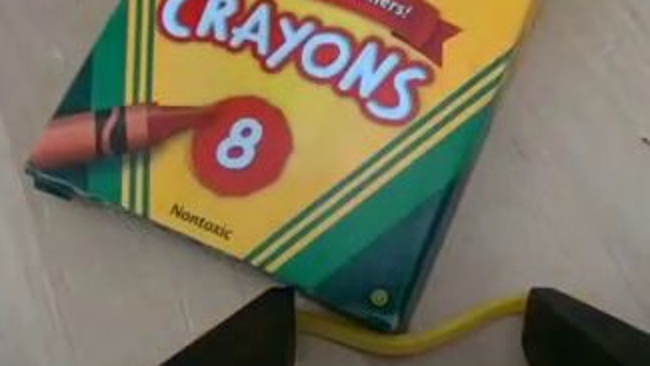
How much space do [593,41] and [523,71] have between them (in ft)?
0.05

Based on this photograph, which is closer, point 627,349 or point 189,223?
point 627,349

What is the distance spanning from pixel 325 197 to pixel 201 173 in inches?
0.84

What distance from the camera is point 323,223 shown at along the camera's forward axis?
105 millimetres

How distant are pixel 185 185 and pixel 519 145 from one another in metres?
0.06

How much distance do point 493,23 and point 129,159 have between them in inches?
2.61

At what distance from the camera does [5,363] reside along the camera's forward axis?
116mm

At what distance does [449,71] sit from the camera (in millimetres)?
109

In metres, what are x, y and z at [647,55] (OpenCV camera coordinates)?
(0.060, -0.024, 0.118)

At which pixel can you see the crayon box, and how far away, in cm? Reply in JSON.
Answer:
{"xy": [321, 71], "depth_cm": 11.2}

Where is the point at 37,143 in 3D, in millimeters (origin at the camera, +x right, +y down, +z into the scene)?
(-55, -8, 127)

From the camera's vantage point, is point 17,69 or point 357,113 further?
point 17,69

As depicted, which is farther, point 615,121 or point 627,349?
point 615,121

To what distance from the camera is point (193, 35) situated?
117 mm

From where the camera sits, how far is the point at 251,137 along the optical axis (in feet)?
0.36

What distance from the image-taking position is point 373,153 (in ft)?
0.35

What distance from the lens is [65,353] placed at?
4.52 inches

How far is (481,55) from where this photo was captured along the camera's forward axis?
10.9 cm
